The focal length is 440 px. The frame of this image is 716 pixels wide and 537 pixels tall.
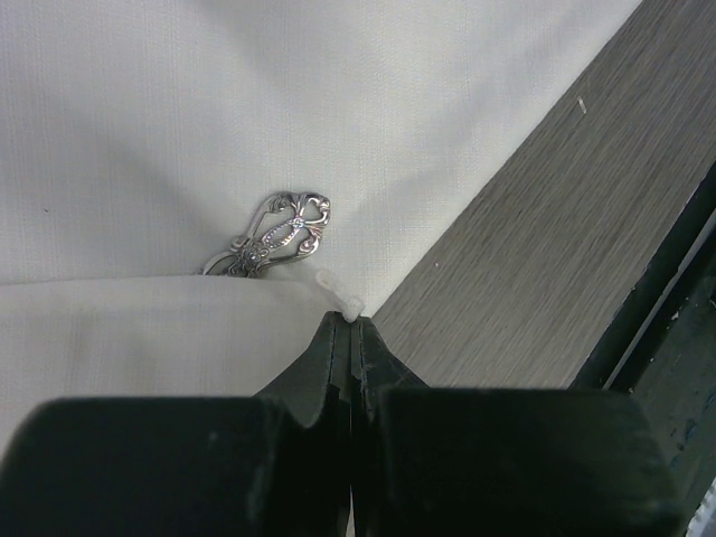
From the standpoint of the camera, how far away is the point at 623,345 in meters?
0.243

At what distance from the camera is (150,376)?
14.8 cm

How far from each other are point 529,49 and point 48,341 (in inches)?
8.52

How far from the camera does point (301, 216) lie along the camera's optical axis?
0.163 metres

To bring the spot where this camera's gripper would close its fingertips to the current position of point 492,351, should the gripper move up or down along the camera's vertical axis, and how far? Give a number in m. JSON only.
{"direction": "down", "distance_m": 0.020}

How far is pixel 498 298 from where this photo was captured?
20.4 centimetres

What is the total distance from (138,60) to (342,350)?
0.113 m

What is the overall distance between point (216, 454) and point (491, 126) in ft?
0.602

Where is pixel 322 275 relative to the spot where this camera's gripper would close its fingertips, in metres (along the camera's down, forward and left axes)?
(-0.016, 0.018, 0.011)

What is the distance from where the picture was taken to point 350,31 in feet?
0.536

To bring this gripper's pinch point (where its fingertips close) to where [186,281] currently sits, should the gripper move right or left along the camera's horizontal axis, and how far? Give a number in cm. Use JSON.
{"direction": "left", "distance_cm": 5.6}

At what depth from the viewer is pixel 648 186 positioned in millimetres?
236

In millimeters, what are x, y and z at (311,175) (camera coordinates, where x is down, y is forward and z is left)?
(-36, 163, 18)

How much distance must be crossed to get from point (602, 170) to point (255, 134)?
0.174 metres

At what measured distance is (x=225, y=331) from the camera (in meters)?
0.155

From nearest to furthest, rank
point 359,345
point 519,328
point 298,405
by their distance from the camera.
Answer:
point 298,405
point 359,345
point 519,328

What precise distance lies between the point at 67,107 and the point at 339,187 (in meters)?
0.090

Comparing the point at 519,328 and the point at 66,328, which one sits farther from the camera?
the point at 519,328

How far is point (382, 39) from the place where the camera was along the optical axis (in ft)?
0.552

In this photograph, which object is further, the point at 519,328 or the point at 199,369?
the point at 519,328

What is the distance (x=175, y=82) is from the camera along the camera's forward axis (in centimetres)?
14.3

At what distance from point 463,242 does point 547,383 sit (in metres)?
0.090

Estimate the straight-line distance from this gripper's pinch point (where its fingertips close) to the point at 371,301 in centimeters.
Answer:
2.8

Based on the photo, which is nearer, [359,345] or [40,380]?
[359,345]

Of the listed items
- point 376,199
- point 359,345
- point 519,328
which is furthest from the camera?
point 519,328

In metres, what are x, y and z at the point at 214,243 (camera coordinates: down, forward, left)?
(-0.010, 0.152, 0.050)

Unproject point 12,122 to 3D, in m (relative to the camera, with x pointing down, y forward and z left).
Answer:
(-0.044, 0.128, 0.102)
